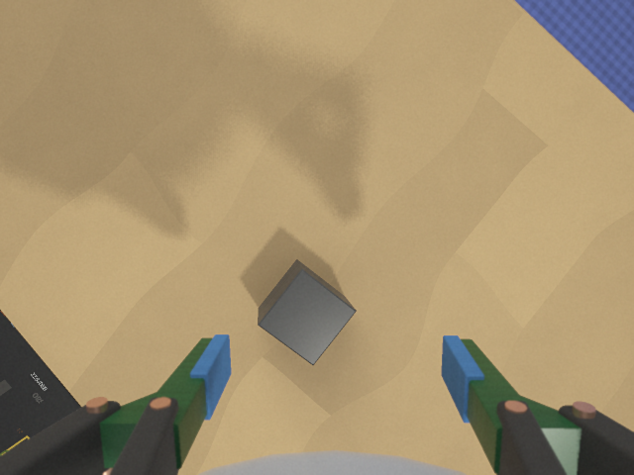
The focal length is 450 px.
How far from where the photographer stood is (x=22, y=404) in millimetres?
215

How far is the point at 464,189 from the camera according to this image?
23.2 centimetres

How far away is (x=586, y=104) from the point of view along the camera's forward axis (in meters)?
0.235

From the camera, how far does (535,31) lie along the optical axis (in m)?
0.229

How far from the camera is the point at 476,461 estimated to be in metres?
0.247

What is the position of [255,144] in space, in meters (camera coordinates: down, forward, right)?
(-0.044, 0.218, -0.030)

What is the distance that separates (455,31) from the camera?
224mm

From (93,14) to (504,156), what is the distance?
0.207 m

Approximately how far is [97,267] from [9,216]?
0.146ft

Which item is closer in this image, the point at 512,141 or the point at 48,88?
the point at 48,88

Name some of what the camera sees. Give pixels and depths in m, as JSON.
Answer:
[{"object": "cube", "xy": [304, 313], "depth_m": 0.197}]

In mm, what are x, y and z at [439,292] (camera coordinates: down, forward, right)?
(29, 236, 63)

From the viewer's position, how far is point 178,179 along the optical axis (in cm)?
21.5

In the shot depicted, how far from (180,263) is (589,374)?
0.745 ft

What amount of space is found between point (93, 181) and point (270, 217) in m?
0.083

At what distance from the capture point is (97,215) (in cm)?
21.2

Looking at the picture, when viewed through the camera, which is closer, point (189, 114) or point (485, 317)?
point (189, 114)
